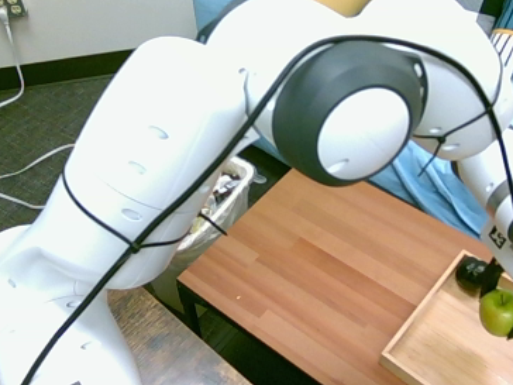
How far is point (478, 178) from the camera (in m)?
0.71
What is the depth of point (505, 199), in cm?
67.2
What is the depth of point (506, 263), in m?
0.85
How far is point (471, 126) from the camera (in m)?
0.49
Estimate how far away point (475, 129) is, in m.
0.50
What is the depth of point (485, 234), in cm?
88.7
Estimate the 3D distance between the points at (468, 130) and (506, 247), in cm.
41.8
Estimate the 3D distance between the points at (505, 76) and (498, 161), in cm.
22.7
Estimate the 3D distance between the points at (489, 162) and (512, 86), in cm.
21.3
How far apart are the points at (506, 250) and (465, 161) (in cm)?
20.2
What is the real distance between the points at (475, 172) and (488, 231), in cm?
20.2
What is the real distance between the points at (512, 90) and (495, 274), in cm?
46.2
